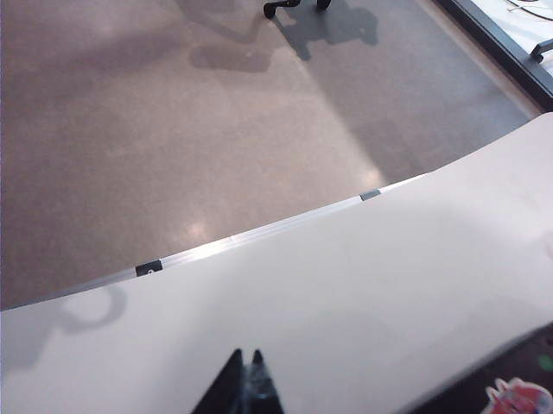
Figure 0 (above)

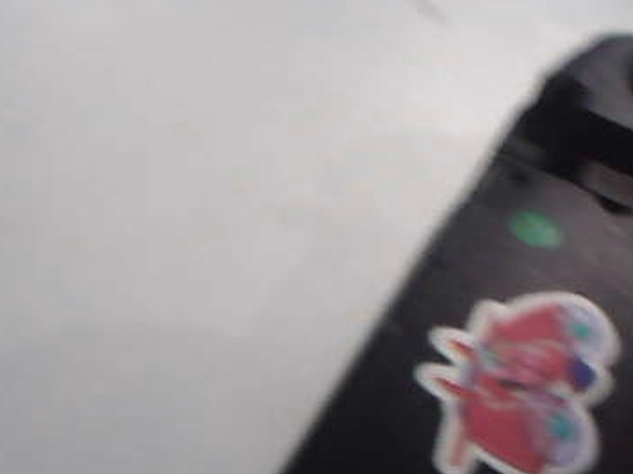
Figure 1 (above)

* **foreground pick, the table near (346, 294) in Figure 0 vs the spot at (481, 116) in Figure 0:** table near (346, 294) in Figure 0
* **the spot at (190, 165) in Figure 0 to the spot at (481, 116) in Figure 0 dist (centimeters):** 101
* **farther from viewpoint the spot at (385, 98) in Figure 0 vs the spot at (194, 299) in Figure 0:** spot at (385, 98) in Figure 0
